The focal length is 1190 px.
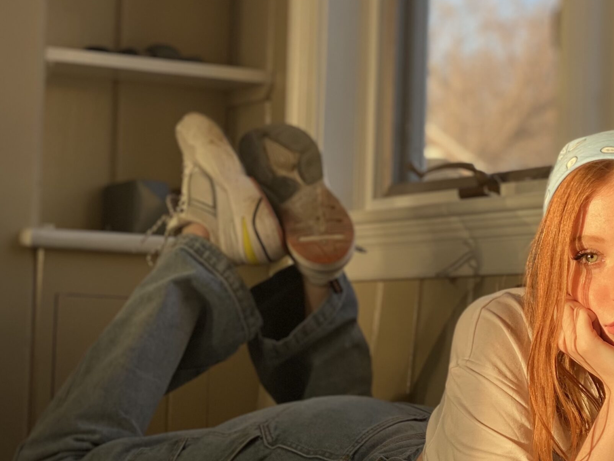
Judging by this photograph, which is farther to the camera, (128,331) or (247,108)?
(247,108)

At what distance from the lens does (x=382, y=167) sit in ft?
9.06

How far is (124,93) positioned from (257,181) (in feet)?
2.71

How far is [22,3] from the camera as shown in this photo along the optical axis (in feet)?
8.72

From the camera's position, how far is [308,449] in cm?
176

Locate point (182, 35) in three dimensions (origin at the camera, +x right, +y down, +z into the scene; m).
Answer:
(-0.31, -0.49, 3.04)

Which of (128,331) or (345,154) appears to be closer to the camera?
(128,331)

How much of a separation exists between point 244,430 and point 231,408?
100cm

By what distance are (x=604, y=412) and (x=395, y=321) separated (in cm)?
114

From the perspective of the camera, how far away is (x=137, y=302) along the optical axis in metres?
2.08

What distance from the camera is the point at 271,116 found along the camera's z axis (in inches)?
115

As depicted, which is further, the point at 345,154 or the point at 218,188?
the point at 345,154

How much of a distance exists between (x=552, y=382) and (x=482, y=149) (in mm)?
1701

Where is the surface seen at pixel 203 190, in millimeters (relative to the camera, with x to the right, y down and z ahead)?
(-190, -73, 2205)

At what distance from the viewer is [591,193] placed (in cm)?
135

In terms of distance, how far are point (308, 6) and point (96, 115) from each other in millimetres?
589

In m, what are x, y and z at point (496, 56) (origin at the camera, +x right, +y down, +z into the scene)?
(0.48, -0.44, 3.00)

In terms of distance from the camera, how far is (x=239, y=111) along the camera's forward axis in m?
3.04

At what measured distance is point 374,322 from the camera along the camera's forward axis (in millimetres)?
2515

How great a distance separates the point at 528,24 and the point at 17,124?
1222mm

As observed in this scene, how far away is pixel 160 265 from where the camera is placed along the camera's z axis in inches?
84.7
